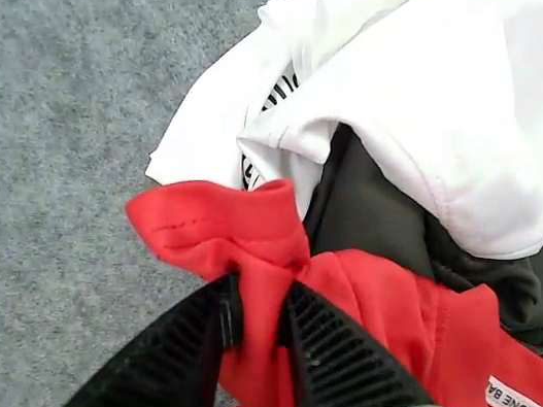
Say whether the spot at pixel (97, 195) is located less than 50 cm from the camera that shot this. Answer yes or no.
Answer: Yes.
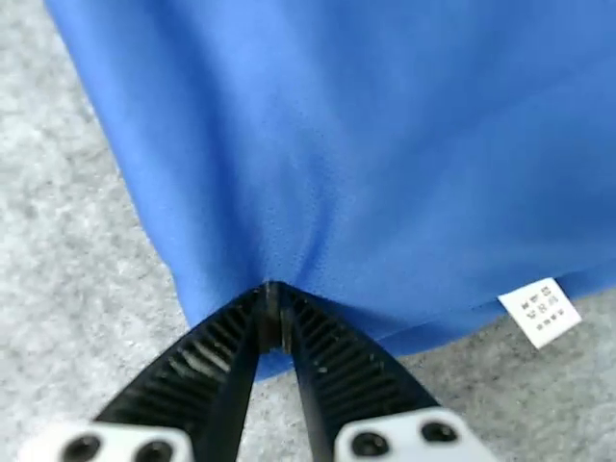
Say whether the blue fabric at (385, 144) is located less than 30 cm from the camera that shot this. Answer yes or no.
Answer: Yes.
